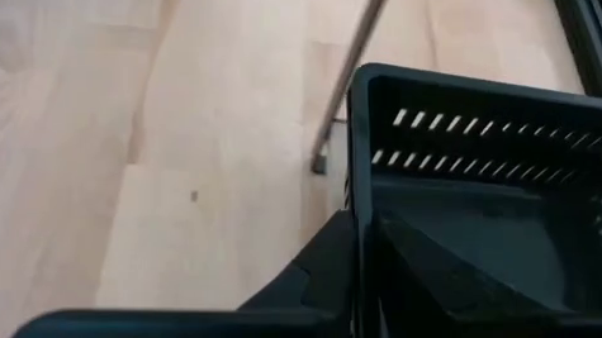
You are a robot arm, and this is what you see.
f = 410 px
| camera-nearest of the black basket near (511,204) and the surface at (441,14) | black basket near (511,204) |
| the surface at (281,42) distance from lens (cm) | 26.2 |
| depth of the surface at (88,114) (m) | 0.223 |
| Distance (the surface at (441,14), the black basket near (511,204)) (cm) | 17.2 |
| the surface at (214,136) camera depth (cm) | 22.8 |
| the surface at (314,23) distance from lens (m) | 0.272 |
